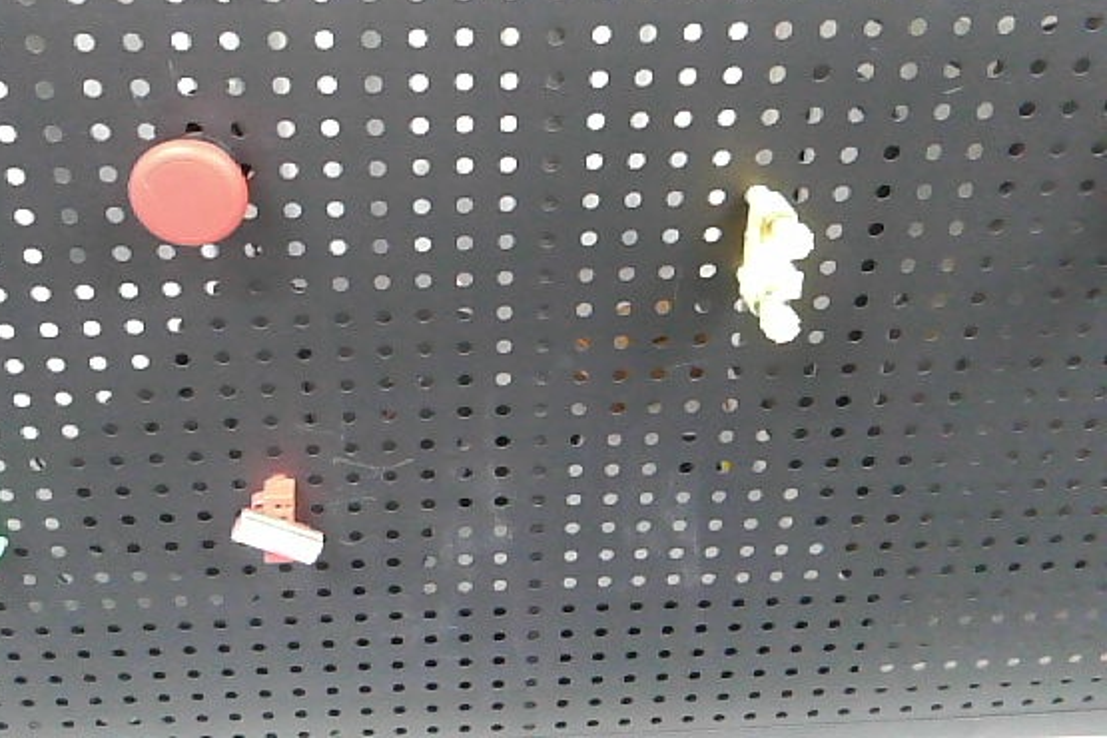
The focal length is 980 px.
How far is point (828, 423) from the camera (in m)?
0.42
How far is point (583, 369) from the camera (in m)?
0.40
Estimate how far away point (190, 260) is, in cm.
36.5
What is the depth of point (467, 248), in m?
0.37
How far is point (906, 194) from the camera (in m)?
0.37
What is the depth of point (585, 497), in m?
0.43
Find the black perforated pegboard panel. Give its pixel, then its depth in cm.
(497, 74), 34.2 cm
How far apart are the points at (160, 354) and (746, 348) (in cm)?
23.4
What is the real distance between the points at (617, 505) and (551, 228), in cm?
13.8
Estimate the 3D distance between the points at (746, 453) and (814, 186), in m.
0.12
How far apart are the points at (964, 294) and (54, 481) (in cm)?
38.0
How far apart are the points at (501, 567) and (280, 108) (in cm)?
23.1
